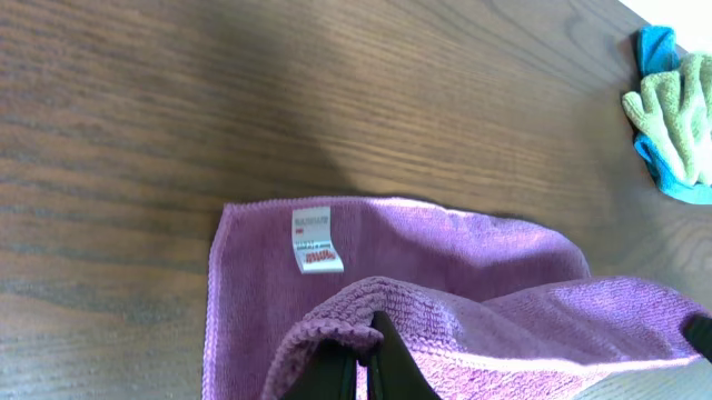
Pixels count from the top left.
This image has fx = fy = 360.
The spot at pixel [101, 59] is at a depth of 151 mm.
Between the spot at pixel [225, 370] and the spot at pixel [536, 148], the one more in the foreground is the spot at pixel [225, 370].
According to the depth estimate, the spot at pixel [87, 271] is 138 mm from the camera.
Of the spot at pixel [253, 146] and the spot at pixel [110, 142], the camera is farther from the spot at pixel [253, 146].
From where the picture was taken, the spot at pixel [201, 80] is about 172 mm away.
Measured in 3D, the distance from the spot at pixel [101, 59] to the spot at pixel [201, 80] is 40 mm.
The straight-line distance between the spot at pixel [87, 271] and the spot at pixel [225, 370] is 68 mm.
